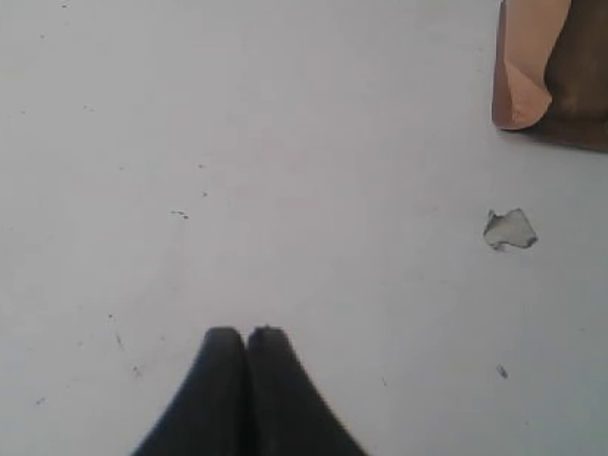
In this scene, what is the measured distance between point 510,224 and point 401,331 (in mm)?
73

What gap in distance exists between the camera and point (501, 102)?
1.116ft

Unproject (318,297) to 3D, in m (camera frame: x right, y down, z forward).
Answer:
(0.005, 0.027, 0.280)

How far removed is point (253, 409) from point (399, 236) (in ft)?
0.71

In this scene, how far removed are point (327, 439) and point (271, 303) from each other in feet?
0.64

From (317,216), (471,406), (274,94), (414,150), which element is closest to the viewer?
(471,406)

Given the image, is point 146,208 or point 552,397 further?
point 146,208

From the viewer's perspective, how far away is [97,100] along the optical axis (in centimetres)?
36.9

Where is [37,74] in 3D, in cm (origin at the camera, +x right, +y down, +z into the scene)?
(-14.7, -8.5, 38.5)

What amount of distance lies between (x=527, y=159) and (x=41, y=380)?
0.23m

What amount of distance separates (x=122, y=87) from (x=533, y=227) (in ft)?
0.70

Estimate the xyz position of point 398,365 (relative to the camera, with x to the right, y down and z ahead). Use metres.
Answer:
(0.032, 0.048, 0.260)

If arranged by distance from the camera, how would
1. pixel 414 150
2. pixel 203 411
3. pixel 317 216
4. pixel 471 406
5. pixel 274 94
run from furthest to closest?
pixel 274 94
pixel 414 150
pixel 317 216
pixel 471 406
pixel 203 411

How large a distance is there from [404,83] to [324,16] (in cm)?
7.8

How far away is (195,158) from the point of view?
1.105 ft

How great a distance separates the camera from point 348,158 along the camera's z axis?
336 mm

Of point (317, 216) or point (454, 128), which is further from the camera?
point (454, 128)

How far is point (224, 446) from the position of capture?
0.08m

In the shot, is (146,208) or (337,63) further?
(337,63)

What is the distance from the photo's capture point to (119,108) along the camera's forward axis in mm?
364

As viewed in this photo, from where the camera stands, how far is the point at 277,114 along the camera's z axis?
1.180 feet

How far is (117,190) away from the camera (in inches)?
12.69

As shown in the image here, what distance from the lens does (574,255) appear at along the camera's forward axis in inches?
11.66
